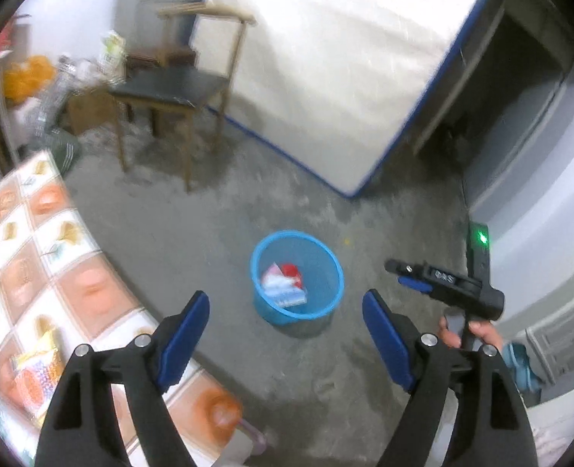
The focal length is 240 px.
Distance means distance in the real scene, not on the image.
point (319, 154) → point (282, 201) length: 33.2 cm
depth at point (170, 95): 59.2 cm
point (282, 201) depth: 105.4 cm
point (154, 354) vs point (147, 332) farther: Point (147, 332)
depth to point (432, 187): 174.2 cm
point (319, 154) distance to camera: 114.8 cm
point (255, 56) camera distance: 98.1 cm
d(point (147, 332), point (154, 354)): 18.0 cm
